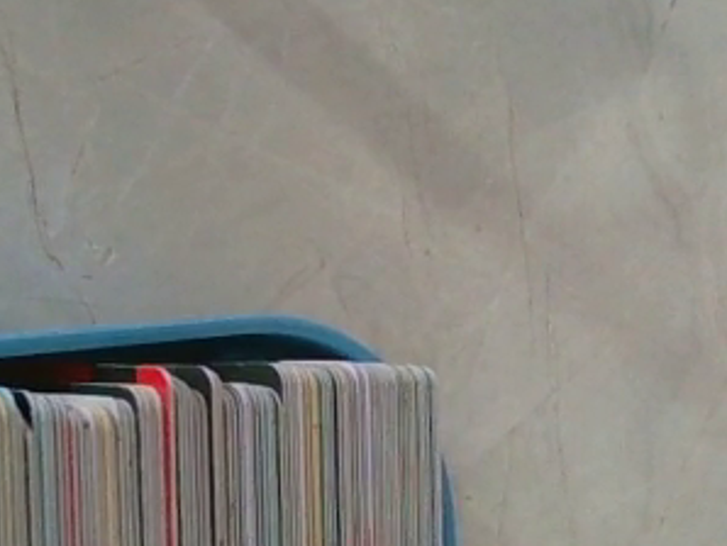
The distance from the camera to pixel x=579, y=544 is 24.8 centimeters.
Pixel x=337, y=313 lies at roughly 20.4 centimeters from the camera.
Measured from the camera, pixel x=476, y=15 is 23.5 centimeters away.
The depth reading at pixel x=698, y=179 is 28.5 centimeters.
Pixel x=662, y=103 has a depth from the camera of 27.7 centimeters.
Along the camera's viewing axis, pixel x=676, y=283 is 27.7 centimeters out.
